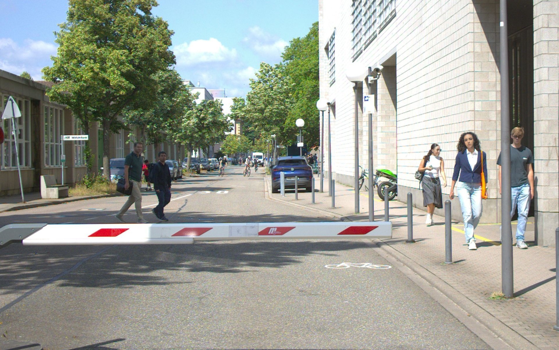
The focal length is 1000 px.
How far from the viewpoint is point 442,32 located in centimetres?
2501

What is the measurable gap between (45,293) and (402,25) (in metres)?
23.7

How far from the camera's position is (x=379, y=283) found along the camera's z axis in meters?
11.8

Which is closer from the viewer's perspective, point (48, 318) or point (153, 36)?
point (48, 318)

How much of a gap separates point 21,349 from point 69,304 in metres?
2.72

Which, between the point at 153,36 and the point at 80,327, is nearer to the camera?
the point at 80,327

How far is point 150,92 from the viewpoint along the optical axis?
151ft

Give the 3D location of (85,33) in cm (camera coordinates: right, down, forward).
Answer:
(-809, -576, 4203)

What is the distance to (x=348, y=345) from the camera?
8.12m

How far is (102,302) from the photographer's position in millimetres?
9985

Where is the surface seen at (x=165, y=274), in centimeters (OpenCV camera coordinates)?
(-140, 128, 1249)

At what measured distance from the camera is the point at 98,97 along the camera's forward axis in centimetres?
4206

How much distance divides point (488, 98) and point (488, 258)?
23.4 feet

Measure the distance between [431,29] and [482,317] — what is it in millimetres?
18411

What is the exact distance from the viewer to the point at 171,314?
941cm

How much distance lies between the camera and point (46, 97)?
45.6 m

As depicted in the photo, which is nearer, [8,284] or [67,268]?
[8,284]

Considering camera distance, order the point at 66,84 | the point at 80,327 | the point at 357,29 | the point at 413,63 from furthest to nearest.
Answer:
the point at 357,29 > the point at 66,84 > the point at 413,63 > the point at 80,327

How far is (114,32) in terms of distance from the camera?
4481 centimetres

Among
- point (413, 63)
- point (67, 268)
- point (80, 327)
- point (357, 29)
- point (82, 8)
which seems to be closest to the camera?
point (80, 327)

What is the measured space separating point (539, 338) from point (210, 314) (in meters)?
3.07

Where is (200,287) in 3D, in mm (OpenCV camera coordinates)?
(-871, 1298, 11246)

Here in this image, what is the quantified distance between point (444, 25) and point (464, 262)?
12.1 meters
